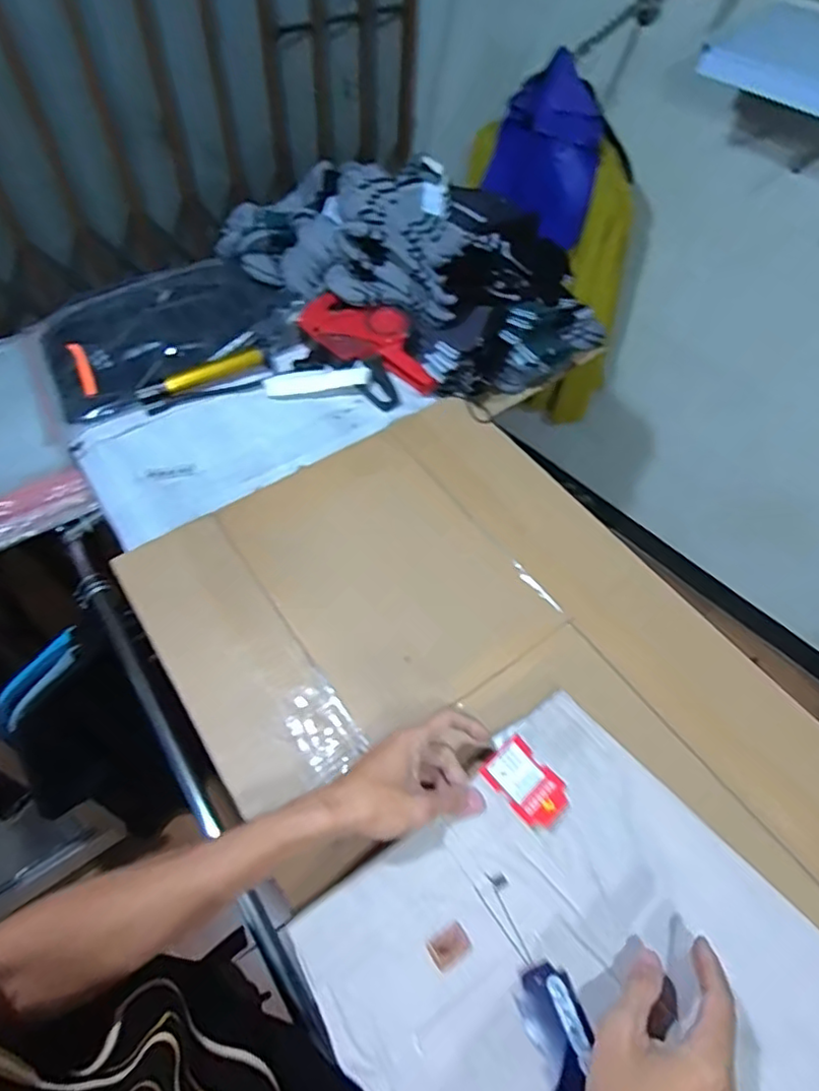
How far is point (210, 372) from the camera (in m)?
0.870
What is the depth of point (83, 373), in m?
0.894
